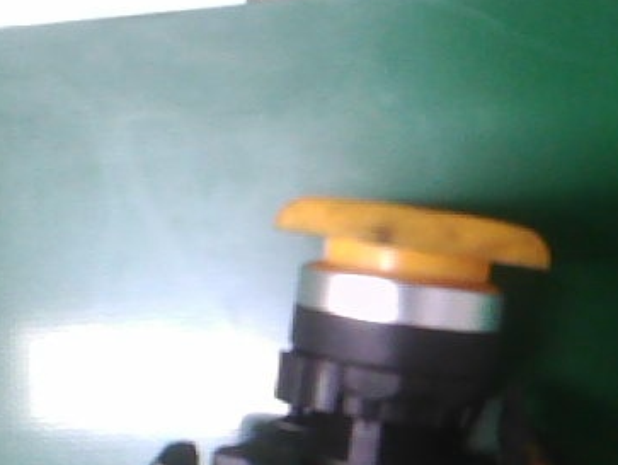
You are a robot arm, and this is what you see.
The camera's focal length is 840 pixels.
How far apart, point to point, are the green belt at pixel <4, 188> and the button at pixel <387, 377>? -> about 0.08 metres
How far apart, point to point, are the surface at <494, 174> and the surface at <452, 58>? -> about 0.02 metres
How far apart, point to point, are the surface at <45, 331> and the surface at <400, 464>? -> about 0.07 metres
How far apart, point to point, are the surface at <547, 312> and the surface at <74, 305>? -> about 0.08 metres
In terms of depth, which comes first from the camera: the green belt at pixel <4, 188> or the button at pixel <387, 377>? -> the button
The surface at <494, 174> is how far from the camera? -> about 0.13 metres
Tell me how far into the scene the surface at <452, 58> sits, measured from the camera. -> about 0.14 metres
